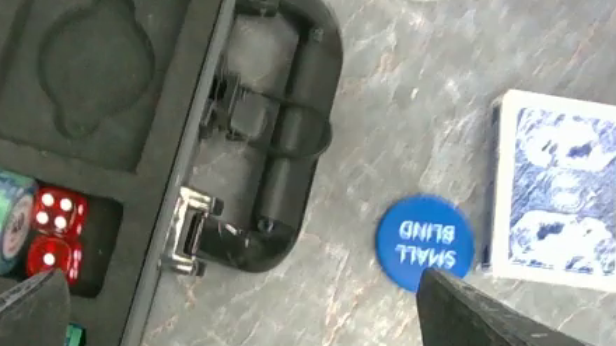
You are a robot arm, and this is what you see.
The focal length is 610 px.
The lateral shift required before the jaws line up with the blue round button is 3.5 inches to the right.
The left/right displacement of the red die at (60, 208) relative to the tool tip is 2.9 inches to the left.
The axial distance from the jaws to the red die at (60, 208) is 3.0 inches.
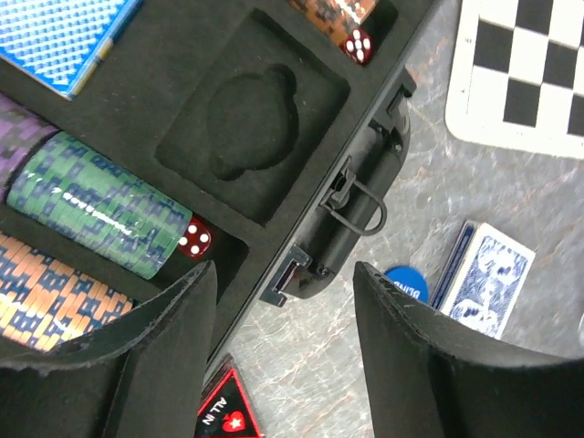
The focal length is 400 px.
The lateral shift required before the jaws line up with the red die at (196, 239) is 1.8 inches to the left.
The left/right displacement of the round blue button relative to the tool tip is 3.5 inches to the right.
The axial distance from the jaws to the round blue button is 3.0 inches.
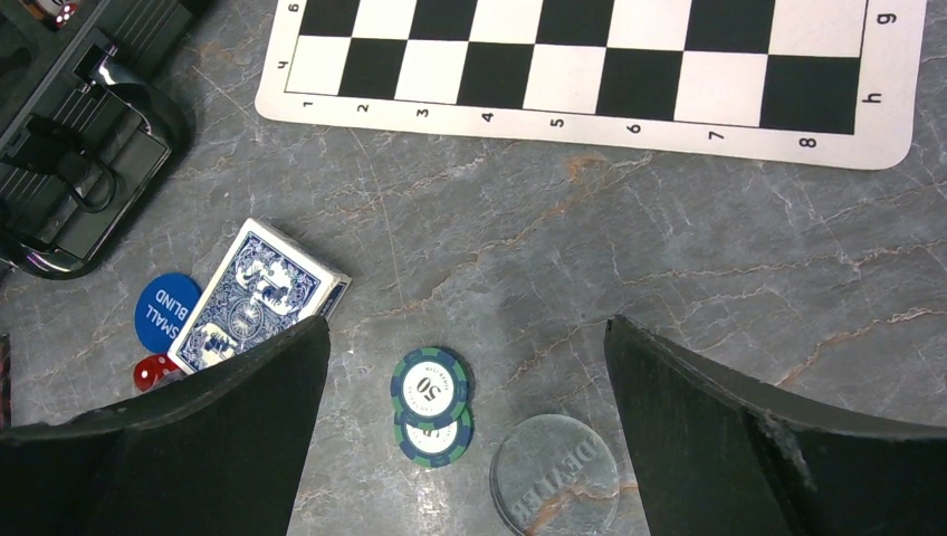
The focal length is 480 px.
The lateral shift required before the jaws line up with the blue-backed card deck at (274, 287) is 4.0 inches to the left.
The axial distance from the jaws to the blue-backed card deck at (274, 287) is 2.8 inches.
